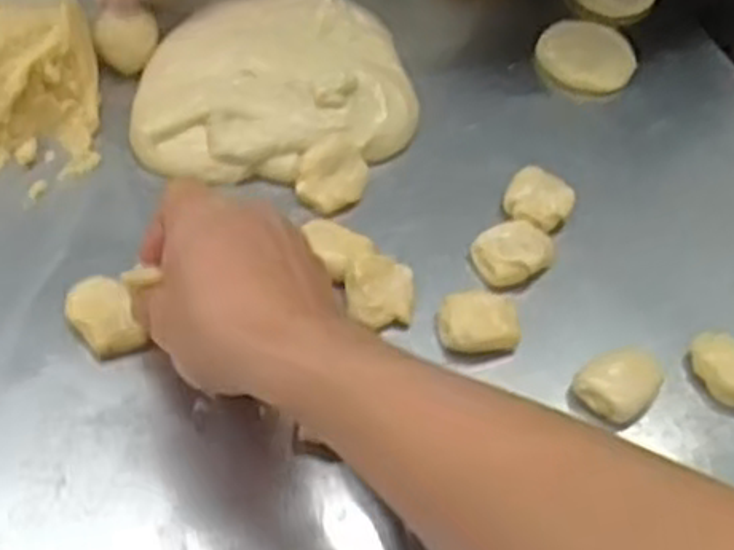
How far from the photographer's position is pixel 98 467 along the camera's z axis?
0.514m

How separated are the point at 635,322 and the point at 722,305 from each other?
0.054m

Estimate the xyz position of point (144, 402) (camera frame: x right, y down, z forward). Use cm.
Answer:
(-11.6, 6.6, 54.3)

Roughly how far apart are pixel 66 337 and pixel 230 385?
16.8 cm

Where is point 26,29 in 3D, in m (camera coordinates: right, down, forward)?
(-0.209, -0.151, 0.645)

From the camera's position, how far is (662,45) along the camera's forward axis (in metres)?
0.806

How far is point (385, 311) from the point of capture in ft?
1.931

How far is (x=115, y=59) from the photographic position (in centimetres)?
70.3

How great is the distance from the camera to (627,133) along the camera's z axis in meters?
0.723

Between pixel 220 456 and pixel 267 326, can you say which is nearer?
pixel 267 326

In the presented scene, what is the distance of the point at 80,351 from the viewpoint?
1.828 ft

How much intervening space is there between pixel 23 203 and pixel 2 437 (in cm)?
16.1

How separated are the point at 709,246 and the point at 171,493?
0.362 m

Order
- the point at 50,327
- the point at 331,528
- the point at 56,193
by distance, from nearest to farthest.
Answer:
the point at 331,528, the point at 50,327, the point at 56,193

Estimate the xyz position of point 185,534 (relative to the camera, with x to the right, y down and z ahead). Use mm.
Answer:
(-86, 123, 494)

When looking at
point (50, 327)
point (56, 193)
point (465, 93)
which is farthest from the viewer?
point (465, 93)

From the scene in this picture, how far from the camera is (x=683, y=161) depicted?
0.708 metres

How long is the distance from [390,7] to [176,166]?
25.5 cm

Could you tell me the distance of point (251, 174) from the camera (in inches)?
25.44

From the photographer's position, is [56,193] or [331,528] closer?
[331,528]

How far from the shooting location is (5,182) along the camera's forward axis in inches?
24.75

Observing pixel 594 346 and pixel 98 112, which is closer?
pixel 594 346

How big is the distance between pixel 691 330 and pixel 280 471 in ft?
0.833
